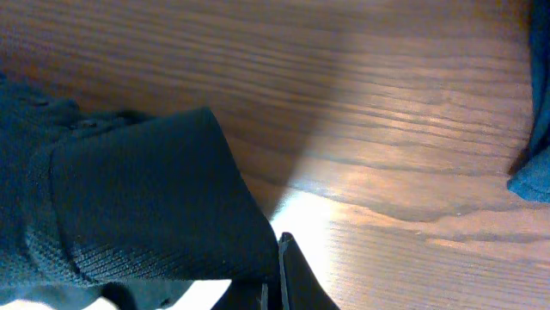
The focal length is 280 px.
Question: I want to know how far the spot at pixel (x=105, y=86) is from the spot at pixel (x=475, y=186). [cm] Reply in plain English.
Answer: Estimated: 27.7 centimeters.

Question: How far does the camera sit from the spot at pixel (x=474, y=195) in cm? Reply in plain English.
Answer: 19.5 centimeters from the camera.

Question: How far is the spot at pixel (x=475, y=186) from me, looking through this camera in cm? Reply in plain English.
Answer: Looks like 19.3 centimeters.

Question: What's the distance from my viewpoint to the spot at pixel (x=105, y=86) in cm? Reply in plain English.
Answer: It's roughly 20.6 centimeters from the lens.

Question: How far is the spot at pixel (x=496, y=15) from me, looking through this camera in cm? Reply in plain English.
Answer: The spot at pixel (x=496, y=15) sits about 16.5 centimeters away.

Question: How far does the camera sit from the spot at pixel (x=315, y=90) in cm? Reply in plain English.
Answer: About 18.9 centimeters from the camera.

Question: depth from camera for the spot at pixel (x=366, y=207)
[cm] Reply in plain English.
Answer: Looks like 20.7 centimeters.

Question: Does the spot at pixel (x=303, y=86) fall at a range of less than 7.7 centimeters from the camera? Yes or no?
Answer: No.

